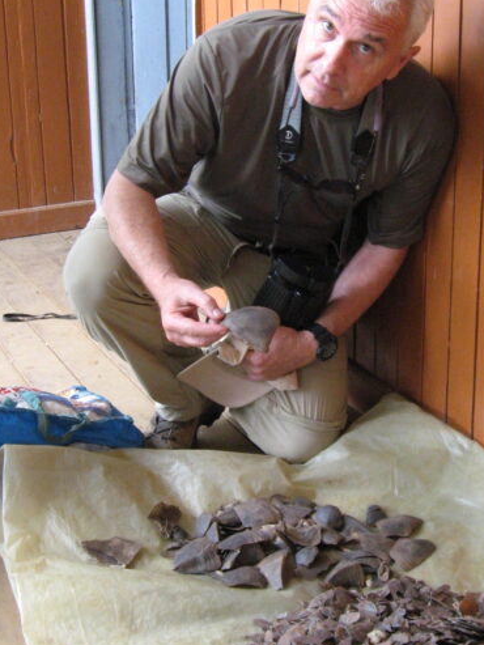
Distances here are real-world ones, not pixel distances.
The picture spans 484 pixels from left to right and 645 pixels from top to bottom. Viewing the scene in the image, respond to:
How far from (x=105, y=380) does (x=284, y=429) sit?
793 millimetres

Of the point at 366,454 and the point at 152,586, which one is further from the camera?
the point at 366,454

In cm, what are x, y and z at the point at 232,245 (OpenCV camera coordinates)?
(-2, -20, 268)

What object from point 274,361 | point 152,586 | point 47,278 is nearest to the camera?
point 152,586

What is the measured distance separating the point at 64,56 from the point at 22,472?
8.56 ft

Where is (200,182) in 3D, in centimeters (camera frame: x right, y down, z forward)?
(-10, -34, 259)

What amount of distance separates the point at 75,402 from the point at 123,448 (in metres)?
0.21

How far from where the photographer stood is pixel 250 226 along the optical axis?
263 centimetres

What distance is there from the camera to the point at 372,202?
8.27ft

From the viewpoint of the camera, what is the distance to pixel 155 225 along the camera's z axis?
2.46 meters

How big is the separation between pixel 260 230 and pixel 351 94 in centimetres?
49

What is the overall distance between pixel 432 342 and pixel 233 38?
33.9 inches

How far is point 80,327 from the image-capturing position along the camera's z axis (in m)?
3.52

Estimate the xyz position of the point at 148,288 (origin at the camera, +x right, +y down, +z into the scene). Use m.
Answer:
(-0.21, -0.08, 2.42)

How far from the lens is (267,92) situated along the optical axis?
7.78 ft

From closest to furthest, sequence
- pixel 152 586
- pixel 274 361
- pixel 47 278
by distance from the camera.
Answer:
pixel 152 586, pixel 274 361, pixel 47 278

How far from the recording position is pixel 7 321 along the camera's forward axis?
3.59m

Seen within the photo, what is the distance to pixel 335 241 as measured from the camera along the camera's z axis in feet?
8.53

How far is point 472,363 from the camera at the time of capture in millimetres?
2415

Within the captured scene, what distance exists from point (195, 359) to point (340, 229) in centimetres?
52

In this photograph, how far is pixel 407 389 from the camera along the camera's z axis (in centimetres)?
269

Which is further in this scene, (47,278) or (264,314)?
(47,278)
